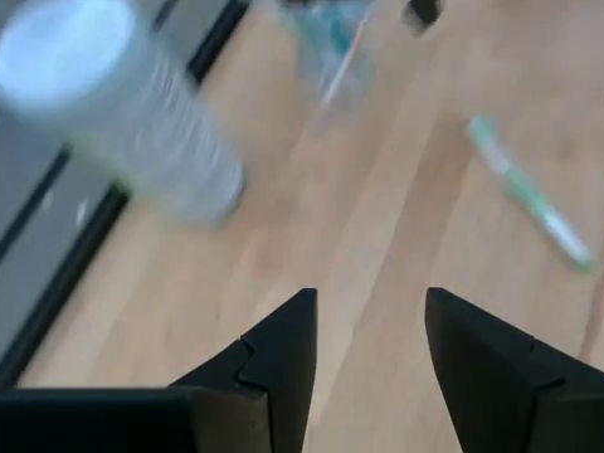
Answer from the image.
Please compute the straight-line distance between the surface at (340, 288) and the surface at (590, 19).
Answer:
42.9 centimetres.
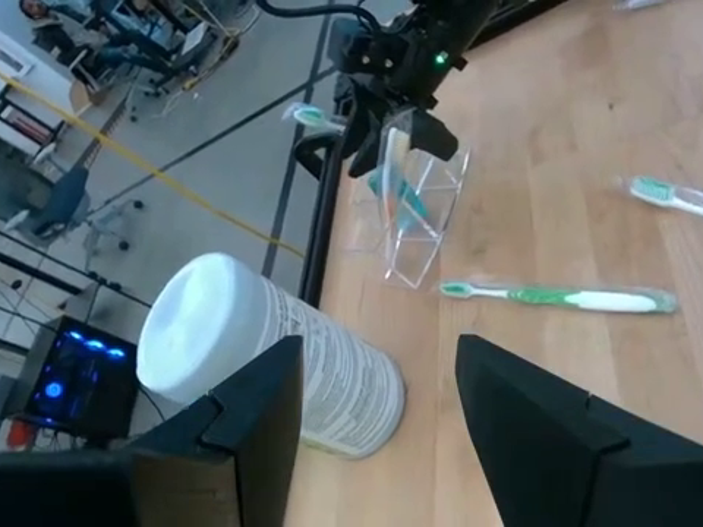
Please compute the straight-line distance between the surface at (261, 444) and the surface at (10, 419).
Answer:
249.3 centimetres.
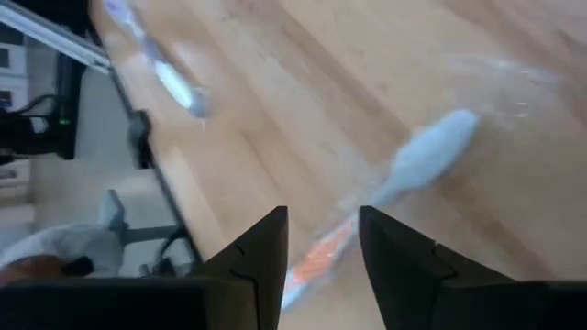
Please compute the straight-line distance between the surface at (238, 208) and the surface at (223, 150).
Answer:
3.9 centimetres.
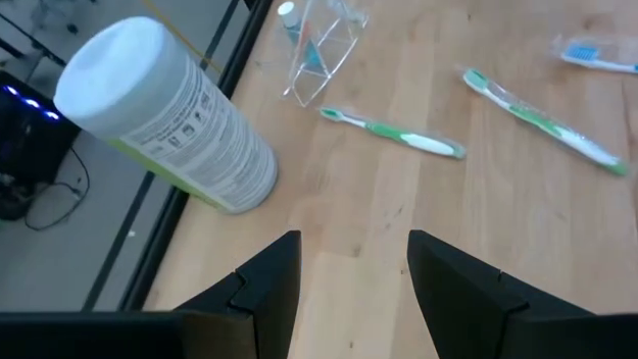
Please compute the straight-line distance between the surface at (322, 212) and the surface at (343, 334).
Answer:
13.1 centimetres.
